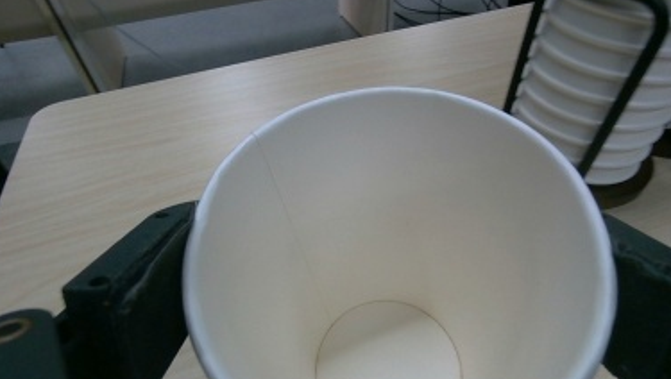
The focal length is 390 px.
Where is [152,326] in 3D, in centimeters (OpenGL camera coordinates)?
(-3.2, -2.4, -6.7)

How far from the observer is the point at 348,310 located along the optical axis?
0.523 ft

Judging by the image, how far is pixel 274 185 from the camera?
9.6cm

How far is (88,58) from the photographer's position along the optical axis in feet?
3.982

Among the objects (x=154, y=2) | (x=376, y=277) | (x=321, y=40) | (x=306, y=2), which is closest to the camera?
(x=376, y=277)

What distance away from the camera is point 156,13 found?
1227mm

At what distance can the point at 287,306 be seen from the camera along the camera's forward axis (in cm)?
11.4

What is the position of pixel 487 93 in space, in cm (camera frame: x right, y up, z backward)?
(13.4, 8.5, -34.0)

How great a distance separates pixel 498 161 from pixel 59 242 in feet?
0.801

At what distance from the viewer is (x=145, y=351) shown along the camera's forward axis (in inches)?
2.56

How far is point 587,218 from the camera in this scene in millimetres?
70

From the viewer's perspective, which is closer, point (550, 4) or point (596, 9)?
point (596, 9)

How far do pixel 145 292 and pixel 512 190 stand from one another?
7.8 cm

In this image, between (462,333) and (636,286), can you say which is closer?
(636,286)

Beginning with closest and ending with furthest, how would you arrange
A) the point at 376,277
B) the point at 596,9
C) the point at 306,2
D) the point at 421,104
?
the point at 421,104, the point at 376,277, the point at 596,9, the point at 306,2

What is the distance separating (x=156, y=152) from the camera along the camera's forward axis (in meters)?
0.285

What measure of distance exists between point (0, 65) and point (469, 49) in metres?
2.006

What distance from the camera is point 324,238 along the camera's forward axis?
0.122m

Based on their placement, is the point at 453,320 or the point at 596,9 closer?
the point at 453,320

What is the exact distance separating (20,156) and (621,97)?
38.7cm

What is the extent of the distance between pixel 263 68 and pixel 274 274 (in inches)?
12.29

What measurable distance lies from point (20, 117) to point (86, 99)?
1.368 metres

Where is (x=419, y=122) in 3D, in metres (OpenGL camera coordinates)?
(0.021, 0.016, -0.094)
